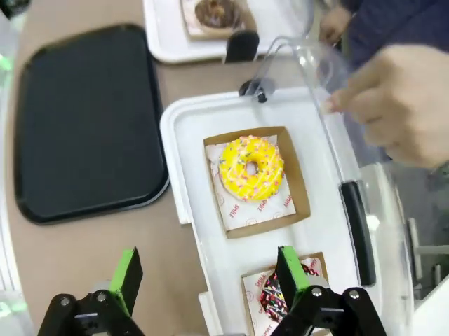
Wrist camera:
Question: Which half of the picture would contain the part of the shallow brown cardboard holder at pixel [292, 168], left or right, after a flip that keeps the top and bottom edges where they are?
Answer: Left

Question: Rotating the image by a full turn, which half holds the shallow brown cardboard holder at pixel [292, 168], left or right?
Answer: Right

